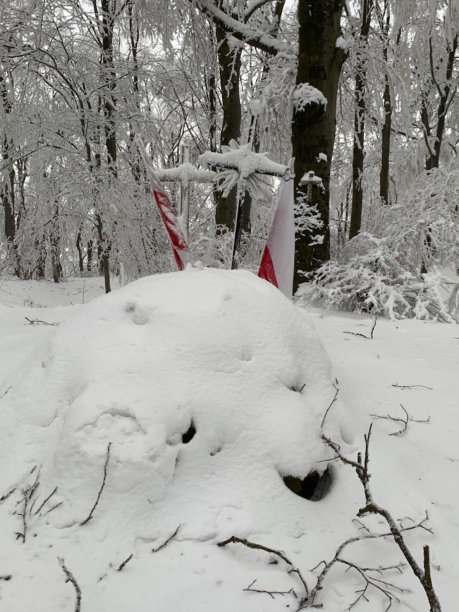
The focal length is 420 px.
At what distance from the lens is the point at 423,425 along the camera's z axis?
2010 mm

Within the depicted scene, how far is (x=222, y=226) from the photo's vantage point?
6.58m

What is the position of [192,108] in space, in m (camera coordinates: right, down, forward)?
(-0.82, -4.44, 9.43)

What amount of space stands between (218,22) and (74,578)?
637 cm

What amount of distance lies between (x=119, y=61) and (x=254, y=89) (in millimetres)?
2396

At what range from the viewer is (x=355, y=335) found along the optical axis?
3426mm

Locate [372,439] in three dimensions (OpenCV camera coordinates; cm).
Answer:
(64, 59, 187)

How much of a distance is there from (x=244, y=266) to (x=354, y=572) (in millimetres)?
5099

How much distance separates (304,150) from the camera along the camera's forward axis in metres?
4.82

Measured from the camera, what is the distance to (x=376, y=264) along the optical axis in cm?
476

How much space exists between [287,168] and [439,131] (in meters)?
7.65

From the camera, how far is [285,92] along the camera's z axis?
5973 mm

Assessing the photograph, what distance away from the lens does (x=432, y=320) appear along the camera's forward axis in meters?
4.27

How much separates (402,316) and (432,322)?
0.40 metres

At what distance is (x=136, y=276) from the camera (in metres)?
7.07

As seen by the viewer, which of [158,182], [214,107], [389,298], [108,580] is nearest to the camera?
[108,580]

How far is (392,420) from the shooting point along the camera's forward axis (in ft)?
6.71

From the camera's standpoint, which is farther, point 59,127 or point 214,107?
point 214,107

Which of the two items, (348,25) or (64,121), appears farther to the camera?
(348,25)

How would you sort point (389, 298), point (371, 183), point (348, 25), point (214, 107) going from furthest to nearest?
point (371, 183) > point (214, 107) > point (348, 25) > point (389, 298)

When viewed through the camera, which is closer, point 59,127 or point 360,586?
point 360,586

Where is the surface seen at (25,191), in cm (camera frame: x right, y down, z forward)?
(-596, -334, 1229)

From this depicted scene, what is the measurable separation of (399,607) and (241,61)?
7.59 metres
